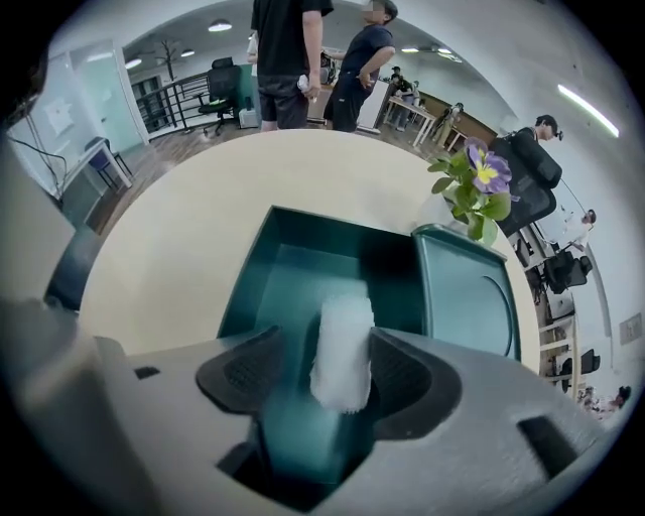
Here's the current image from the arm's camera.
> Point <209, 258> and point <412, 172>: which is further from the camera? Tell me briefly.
From the camera's viewpoint, the farther of point <209, 258> and point <412, 172> is point <412, 172>.
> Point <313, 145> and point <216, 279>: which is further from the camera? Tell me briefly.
From the camera's viewpoint, the farther of point <313, 145> and point <216, 279> is point <313, 145>.
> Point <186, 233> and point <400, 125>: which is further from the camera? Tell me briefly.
From the camera's viewpoint, the farther of point <186, 233> and point <400, 125> is point <400, 125>.
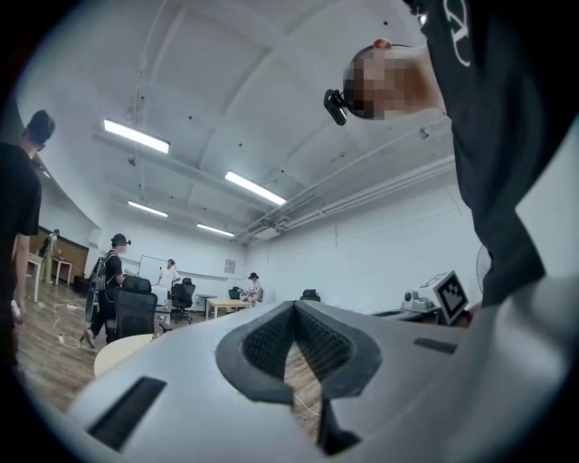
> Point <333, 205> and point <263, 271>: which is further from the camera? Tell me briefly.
From the camera's viewpoint, the farther of point <333, 205> and point <263, 271> is point <263, 271>.
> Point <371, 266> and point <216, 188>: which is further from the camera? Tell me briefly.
From the camera's viewpoint, the farther of point <371, 266> and point <216, 188> is point <216, 188>.
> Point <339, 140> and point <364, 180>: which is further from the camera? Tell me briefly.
From the camera's viewpoint, the farther of point <339, 140> and point <364, 180> is point <364, 180>.
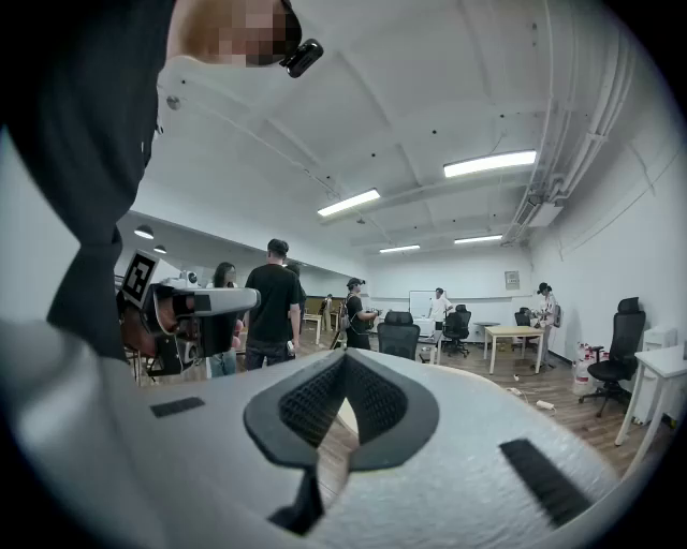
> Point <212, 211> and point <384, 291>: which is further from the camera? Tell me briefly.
From the camera's viewpoint, the farther of point <212, 211> and point <384, 291> is point <384, 291>.
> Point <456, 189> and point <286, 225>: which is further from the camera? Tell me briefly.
From the camera's viewpoint, the farther of point <456, 189> and point <286, 225> is point <286, 225>.
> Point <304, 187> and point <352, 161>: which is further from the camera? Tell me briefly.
From the camera's viewpoint, the farther of point <304, 187> and point <352, 161> is point <304, 187>.
